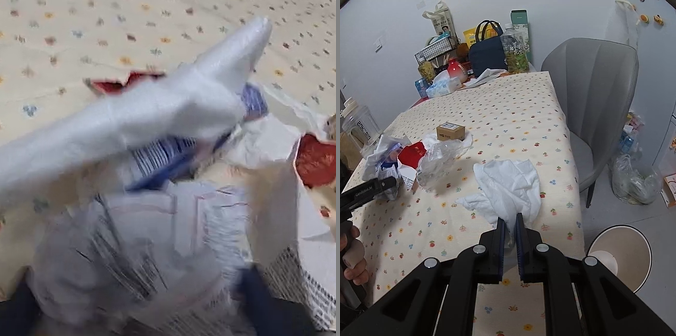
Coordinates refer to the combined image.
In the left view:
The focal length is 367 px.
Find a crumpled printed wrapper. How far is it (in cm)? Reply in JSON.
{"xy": [139, 267], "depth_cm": 9.8}
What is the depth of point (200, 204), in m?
0.108
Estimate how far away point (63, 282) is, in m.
0.100
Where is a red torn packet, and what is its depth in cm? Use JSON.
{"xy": [321, 159], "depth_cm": 15.0}
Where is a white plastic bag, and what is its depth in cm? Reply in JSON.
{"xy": [128, 118], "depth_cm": 8.5}
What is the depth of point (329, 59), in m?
0.299
